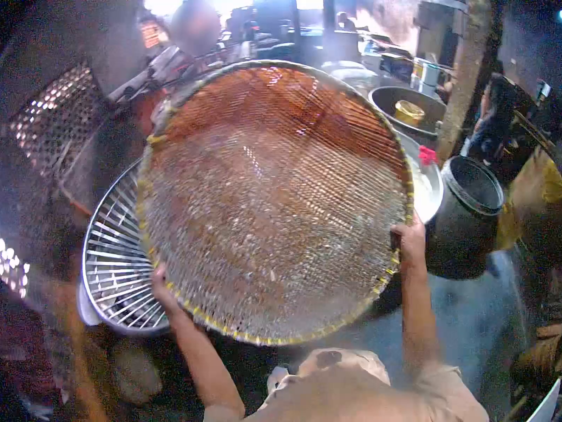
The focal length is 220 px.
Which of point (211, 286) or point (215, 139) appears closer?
point (211, 286)

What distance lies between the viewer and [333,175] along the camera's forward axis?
18.52 inches

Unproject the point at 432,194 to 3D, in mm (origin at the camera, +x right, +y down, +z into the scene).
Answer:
(761, -84, 903)

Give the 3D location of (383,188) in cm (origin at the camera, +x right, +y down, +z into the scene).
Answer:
(22.2, -5.1, 43.5)

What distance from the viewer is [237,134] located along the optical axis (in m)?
0.45

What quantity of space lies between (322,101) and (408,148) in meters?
0.88

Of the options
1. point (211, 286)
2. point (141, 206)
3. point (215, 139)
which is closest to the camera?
point (141, 206)

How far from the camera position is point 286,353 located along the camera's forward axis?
25.77 inches

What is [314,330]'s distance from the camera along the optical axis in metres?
0.37

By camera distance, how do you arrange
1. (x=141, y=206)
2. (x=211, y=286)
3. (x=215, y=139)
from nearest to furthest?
(x=141, y=206), (x=211, y=286), (x=215, y=139)

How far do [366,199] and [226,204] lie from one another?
11.88 inches

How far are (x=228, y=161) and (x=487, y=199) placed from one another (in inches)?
50.44

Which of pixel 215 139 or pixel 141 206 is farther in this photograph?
pixel 215 139

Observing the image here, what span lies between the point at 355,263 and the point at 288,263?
0.14 m

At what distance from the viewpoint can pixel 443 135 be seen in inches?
37.61

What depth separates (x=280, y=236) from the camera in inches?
18.32

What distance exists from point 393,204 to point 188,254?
435mm

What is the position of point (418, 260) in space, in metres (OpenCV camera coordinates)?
(0.247, 0.089, 0.326)

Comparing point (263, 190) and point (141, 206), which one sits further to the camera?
point (263, 190)

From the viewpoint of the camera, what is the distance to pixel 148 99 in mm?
1478

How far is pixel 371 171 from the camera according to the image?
443mm

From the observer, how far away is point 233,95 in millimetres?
414

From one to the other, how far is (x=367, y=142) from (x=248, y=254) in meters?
0.35
